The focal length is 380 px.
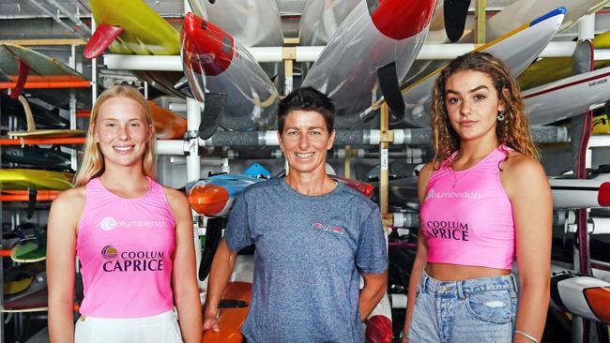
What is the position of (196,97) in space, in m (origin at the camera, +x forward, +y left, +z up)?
(1.74, 0.49, 0.33)

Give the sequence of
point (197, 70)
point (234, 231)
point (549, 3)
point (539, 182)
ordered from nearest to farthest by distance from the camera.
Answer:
point (539, 182) < point (234, 231) < point (197, 70) < point (549, 3)

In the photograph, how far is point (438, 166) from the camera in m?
1.35

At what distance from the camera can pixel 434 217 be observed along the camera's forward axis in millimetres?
1202

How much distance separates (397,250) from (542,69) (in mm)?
1462

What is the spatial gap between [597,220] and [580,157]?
353mm

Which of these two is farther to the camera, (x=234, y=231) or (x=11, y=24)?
(x=11, y=24)

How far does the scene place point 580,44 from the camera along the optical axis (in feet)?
6.18

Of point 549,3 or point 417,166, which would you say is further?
point 417,166

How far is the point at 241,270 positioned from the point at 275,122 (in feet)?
2.85

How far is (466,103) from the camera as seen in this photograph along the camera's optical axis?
1157mm

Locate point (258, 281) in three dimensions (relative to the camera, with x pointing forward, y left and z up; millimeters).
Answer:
(1231, 149, -353)

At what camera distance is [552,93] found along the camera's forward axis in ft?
6.38

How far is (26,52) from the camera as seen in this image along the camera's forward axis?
228cm

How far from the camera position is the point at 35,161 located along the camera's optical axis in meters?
3.02

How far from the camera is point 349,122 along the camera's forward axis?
2174mm

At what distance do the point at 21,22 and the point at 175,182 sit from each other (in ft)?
6.17

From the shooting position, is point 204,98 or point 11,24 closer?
point 204,98

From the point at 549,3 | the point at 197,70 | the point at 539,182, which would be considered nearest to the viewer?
the point at 539,182

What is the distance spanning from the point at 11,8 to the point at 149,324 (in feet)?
10.3

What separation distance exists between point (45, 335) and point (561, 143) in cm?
380

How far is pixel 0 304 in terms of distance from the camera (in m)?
2.34

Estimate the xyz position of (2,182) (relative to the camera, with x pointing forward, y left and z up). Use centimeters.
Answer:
(240, 189, -7)
